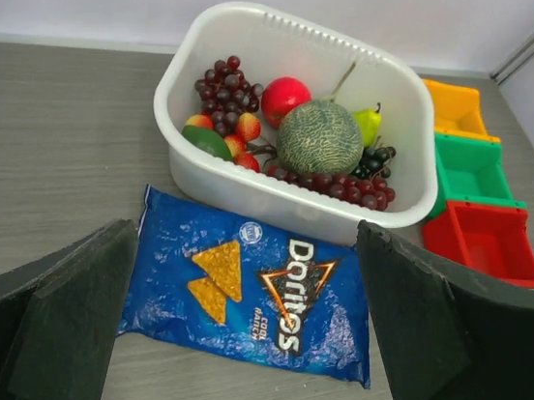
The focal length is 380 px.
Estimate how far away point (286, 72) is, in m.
0.59
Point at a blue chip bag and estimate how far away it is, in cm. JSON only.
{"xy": [230, 286], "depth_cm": 45.3}
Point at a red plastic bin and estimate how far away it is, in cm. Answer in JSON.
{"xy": [484, 238], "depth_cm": 60.8}
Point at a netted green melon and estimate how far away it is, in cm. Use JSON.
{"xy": [318, 136], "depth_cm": 47.9}
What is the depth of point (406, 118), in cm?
54.0
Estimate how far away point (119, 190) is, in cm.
50.1
